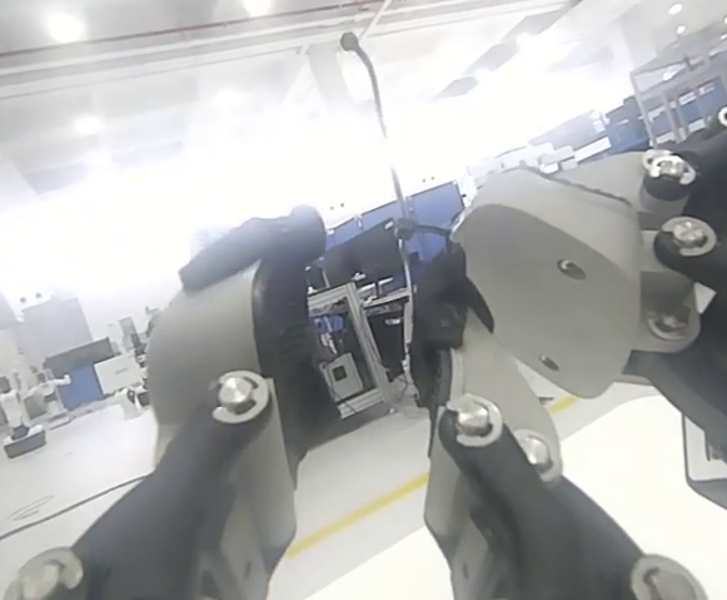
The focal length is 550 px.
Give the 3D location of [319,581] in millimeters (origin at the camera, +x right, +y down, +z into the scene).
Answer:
(-156, 992, 2011)

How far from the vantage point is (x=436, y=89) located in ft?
27.161

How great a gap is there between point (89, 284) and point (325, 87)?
14.300 feet

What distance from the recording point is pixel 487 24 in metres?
7.803

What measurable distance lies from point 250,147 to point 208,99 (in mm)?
912

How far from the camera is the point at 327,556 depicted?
7.106 ft

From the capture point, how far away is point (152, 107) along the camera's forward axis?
25.886 feet

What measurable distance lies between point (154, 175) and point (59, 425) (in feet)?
12.087

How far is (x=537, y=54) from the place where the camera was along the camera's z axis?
7.613 metres

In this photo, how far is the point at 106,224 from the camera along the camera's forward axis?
7780mm

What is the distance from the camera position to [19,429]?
23.406 feet

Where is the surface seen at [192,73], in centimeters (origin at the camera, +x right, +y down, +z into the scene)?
(-238.1, -316.0, 760.5)

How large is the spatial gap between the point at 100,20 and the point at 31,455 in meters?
5.348

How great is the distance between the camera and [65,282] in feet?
25.212

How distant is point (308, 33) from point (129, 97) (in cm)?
263.7

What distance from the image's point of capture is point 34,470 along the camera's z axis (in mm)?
5948

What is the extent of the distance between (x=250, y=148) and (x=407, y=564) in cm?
815.8

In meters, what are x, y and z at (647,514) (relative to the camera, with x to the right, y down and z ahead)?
(0.267, 0.199, 0.534)
